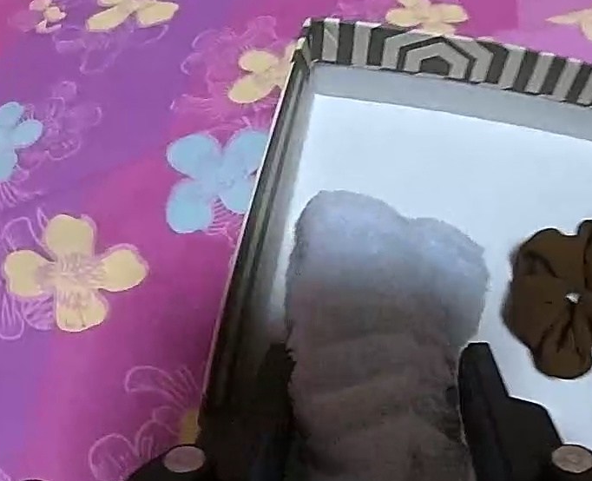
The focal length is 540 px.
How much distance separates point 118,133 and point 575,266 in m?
0.160

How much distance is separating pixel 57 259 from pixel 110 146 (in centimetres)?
4.6

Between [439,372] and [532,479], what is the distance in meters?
0.035

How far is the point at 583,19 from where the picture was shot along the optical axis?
0.204 metres

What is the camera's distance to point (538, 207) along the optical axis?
0.540 ft

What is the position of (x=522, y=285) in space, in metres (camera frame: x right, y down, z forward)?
(0.063, 0.013, 0.139)

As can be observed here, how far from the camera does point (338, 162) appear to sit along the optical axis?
0.175m

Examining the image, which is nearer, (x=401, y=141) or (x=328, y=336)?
(x=328, y=336)

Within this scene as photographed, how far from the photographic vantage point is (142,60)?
0.206 m

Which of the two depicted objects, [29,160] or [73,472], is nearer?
[73,472]

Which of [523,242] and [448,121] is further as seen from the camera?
[448,121]

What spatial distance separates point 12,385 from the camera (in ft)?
0.469

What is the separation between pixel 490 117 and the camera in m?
0.179

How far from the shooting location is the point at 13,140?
0.617ft

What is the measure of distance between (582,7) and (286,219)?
0.635ft

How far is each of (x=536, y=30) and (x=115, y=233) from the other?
7.35 inches

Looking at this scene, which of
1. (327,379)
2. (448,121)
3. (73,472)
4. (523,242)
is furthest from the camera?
(448,121)

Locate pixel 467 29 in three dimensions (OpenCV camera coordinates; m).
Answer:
(0.074, -0.094, 0.215)

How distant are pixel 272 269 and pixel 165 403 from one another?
49 mm

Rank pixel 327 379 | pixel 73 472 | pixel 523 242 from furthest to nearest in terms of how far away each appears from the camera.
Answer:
1. pixel 523 242
2. pixel 73 472
3. pixel 327 379

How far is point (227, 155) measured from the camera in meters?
0.180

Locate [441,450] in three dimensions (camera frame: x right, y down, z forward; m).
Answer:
(0.027, 0.040, 0.094)

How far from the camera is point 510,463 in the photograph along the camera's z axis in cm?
7.5
